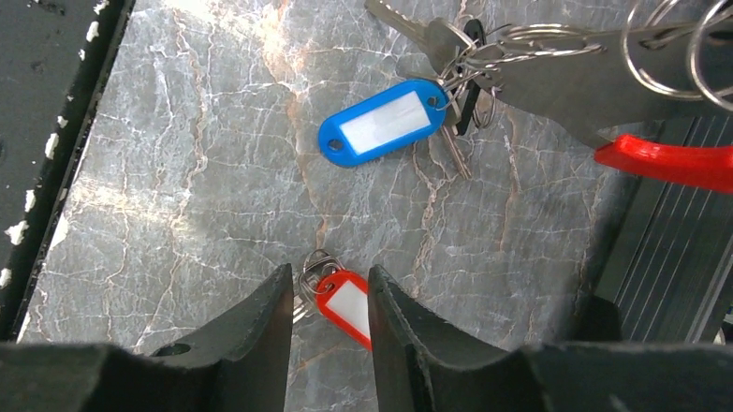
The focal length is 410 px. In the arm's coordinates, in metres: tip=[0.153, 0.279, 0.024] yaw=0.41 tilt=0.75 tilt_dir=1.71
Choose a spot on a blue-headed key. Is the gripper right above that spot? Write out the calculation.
Blue-headed key: at (379, 124)
Spot straight below the gripper: (319, 259)
Error right in the picture: about 0.018 m
Error up in the picture: about 0.053 m
Picture right, in the arm's axes = (cos(yaw), sin(yaw)) = (cos(0.41), sin(0.41)) = (0.917, 0.399)
Picture up, in the arm's axes = (-sin(yaw), cos(yaw)) = (-0.399, 0.917)
Move = error right * picture right + error up * picture up = 0.018 * (0.917, 0.399) + 0.053 * (-0.399, 0.917) = (-0.005, 0.056) m
Target = tip + move = (0.153, 0.279) + (-0.005, 0.056) = (0.148, 0.335) m
Length of the move = sqrt((-0.005)^2 + 0.056^2) = 0.056 m
Lined up (within 0.02 m)? 0.056 >= 0.02, so no
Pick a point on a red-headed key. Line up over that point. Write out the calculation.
Red-headed key: at (348, 304)
Spot straight below the gripper: (319, 259)
Error right in the picture: about 0.012 m
Error up in the picture: about -0.019 m
Picture right, in the arm's axes = (cos(yaw), sin(yaw)) = (cos(0.41), sin(0.41)) = (0.917, 0.399)
Picture up, in the arm's axes = (-sin(yaw), cos(yaw)) = (-0.399, 0.917)
Move = error right * picture right + error up * picture up = 0.012 * (0.917, 0.399) + (-0.019) * (-0.399, 0.917) = (0.019, -0.013) m
Target = tip + move = (0.153, 0.279) + (0.019, -0.013) = (0.172, 0.266) m
Length of the move = sqrt(0.019^2 + (-0.013)^2) = 0.023 m
Lined up before moving (within 0.02 m)? 0.023 >= 0.02, so no
